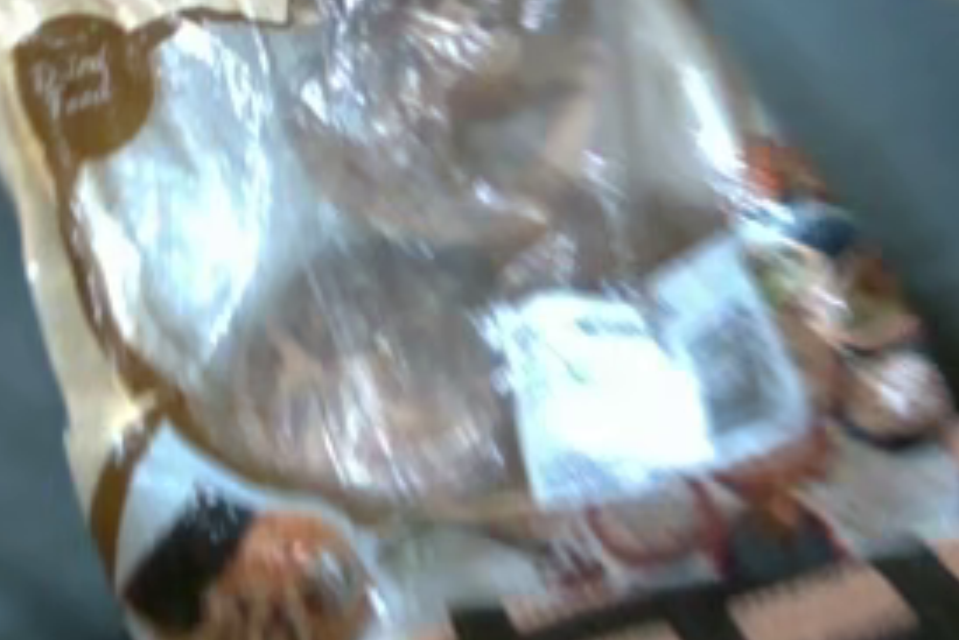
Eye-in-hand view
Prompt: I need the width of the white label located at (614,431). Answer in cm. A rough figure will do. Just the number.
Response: 3

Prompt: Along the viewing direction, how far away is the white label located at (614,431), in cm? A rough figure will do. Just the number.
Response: 19

